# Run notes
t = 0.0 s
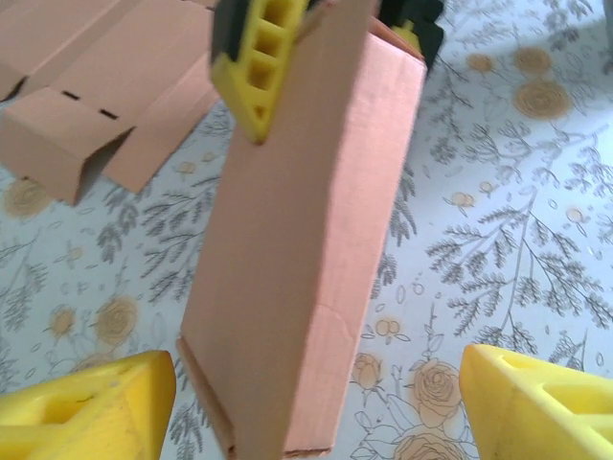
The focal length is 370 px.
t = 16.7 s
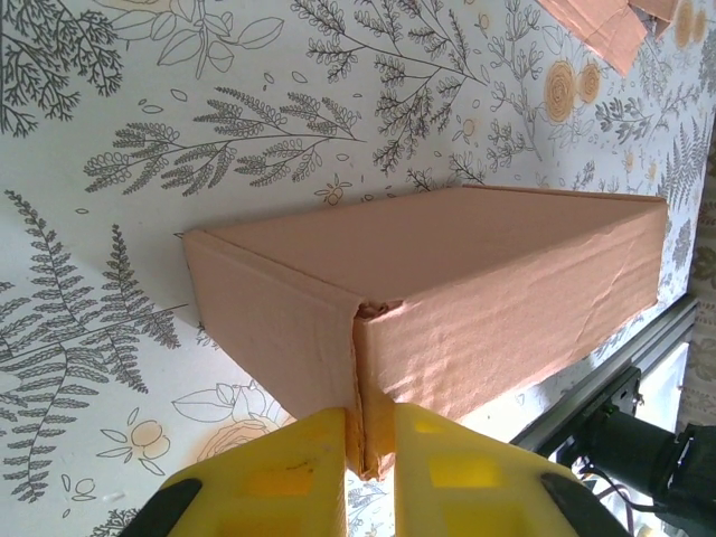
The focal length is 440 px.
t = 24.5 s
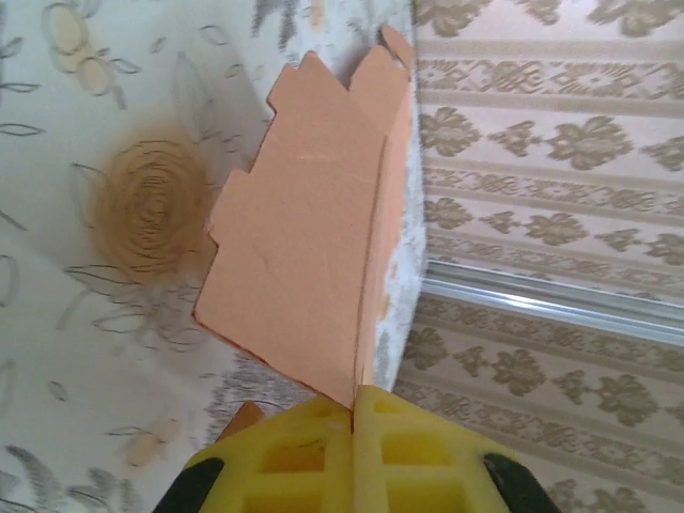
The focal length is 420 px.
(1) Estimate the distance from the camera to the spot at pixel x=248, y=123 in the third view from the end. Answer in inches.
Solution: approx. 6.1 inches
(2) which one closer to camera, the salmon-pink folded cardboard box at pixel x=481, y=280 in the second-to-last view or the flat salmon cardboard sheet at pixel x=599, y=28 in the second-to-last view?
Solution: the salmon-pink folded cardboard box
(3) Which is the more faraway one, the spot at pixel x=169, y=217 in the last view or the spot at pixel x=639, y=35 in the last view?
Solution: the spot at pixel x=639, y=35 in the last view
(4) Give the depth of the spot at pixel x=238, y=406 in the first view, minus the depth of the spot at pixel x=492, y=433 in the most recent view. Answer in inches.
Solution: -16.8 inches
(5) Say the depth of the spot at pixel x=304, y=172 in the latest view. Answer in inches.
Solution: approx. 4.0 inches
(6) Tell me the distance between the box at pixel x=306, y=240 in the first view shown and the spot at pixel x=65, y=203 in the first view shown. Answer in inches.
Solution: approx. 10.4 inches
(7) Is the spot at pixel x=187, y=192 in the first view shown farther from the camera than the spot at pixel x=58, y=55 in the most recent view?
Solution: yes
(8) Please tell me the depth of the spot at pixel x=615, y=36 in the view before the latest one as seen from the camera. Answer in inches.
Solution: approx. 12.1 inches
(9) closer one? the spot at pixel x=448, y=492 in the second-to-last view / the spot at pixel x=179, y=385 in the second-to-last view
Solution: the spot at pixel x=448, y=492 in the second-to-last view
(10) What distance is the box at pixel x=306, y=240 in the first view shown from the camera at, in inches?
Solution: approx. 4.1 inches
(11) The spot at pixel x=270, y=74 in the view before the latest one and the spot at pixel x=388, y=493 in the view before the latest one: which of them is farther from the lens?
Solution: the spot at pixel x=388, y=493 in the view before the latest one
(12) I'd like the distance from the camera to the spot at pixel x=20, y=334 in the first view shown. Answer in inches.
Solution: approx. 9.6 inches
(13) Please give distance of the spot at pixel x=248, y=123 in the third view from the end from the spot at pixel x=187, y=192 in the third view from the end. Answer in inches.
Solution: approx. 5.5 inches
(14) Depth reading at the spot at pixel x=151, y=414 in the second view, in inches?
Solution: approx. 6.4 inches
